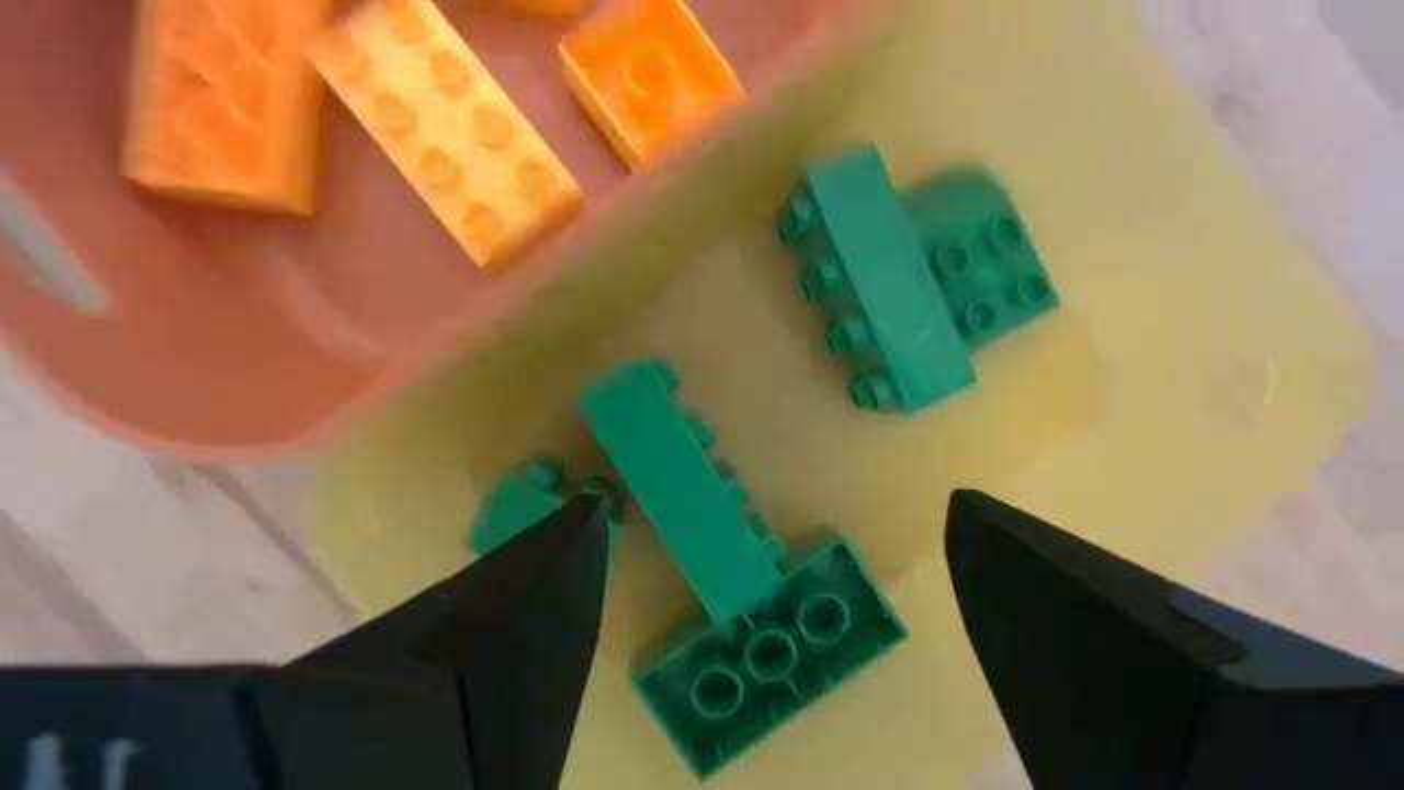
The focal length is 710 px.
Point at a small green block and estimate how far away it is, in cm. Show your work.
Pixel: (981, 255)
Edges: (942, 174), (1015, 329)
Span in pixels = sqrt((1015 - 942)**2 + (329 - 174)**2) = 171 px
True span ~ 4.8 cm
Depth = focal length * true span / span in pixels = 710 * 4.8 / 171 = 19.9 cm
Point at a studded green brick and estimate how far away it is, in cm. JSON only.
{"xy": [529, 494], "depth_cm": 16.7}
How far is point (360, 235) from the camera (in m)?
0.18
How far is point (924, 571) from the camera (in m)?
0.20
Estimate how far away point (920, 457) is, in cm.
20.2
